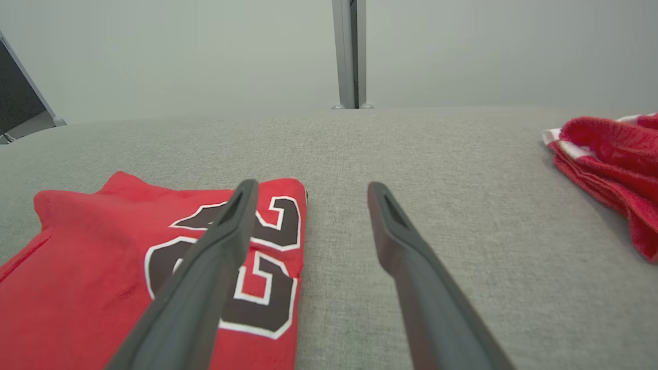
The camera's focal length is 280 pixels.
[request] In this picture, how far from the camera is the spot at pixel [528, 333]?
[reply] ~14.1 centimetres
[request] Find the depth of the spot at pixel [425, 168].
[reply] ~25.0 centimetres
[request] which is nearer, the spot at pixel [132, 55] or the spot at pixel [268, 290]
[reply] the spot at pixel [268, 290]
